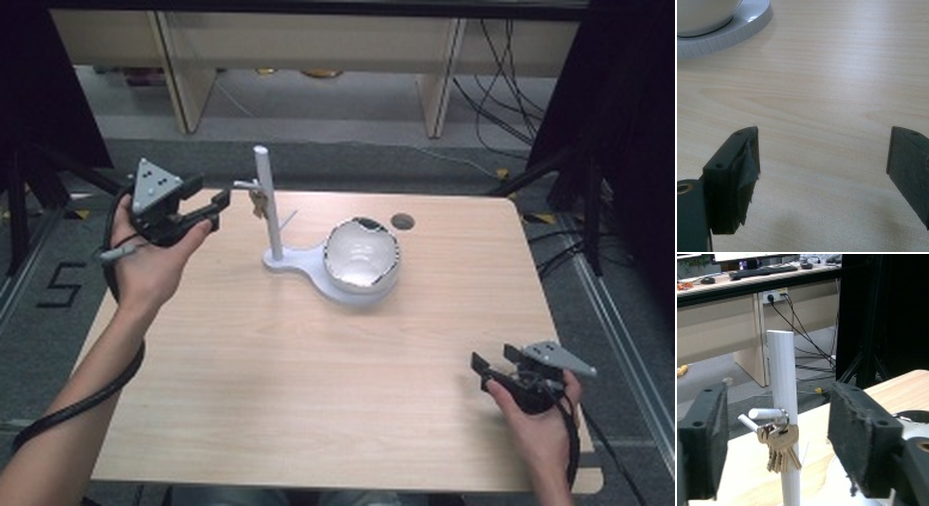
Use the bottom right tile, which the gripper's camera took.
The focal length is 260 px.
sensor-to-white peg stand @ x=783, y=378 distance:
0.2 m
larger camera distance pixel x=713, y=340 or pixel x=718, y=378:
Pixel x=718, y=378
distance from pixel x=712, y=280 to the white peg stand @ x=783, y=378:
1.4 m
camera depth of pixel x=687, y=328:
1.4 m
